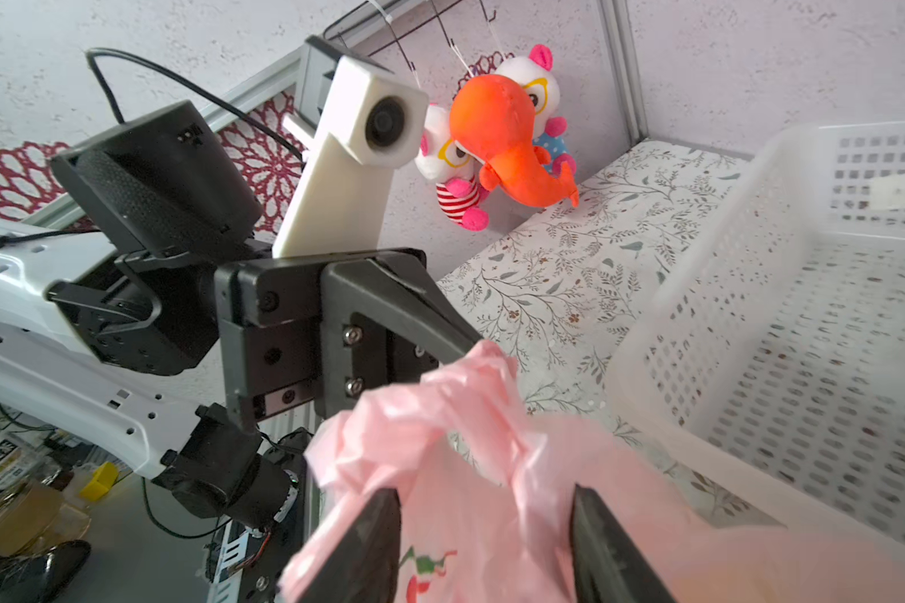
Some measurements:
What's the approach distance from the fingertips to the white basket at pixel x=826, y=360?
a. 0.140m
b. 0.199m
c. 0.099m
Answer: b
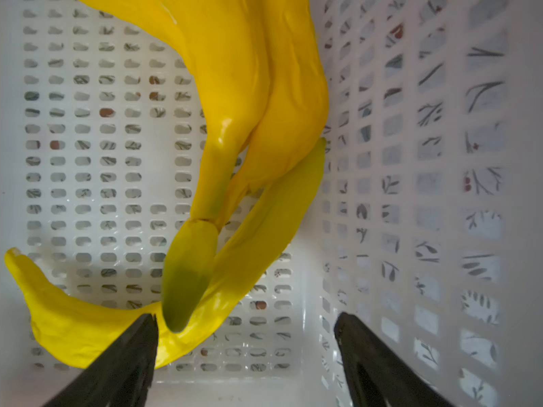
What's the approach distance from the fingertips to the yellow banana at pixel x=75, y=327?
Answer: 0.019m
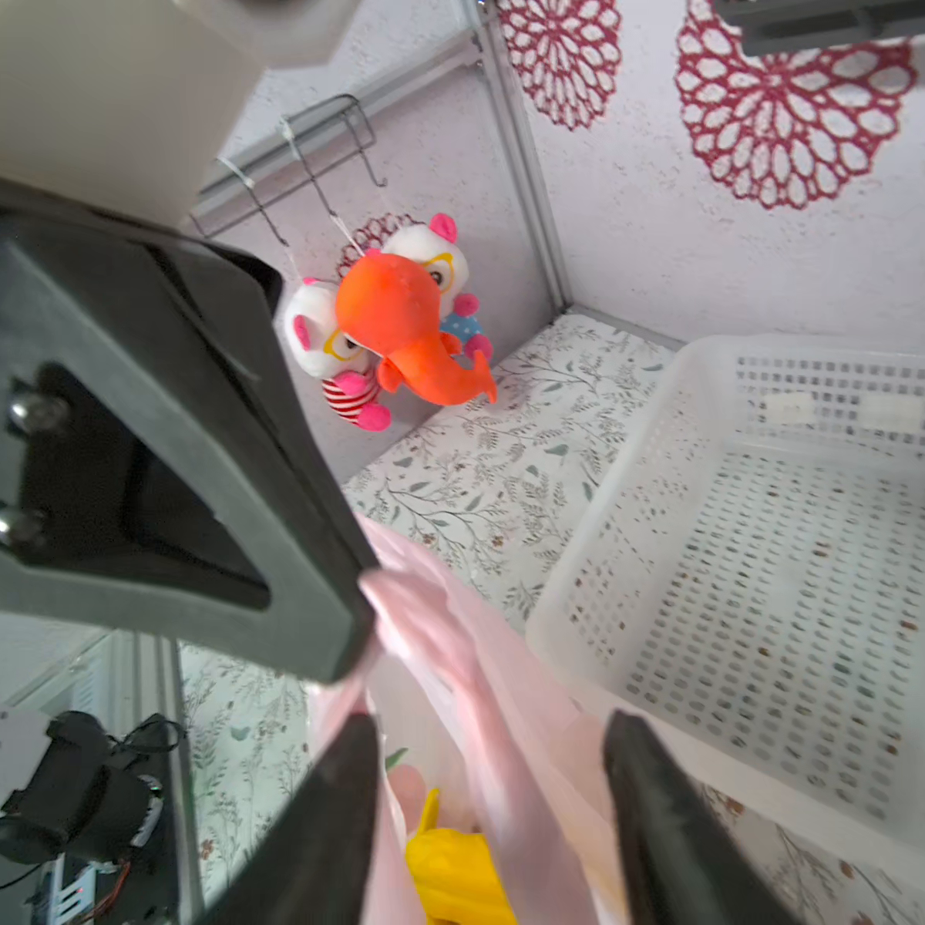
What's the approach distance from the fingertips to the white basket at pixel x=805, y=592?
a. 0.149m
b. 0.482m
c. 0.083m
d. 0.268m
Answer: d
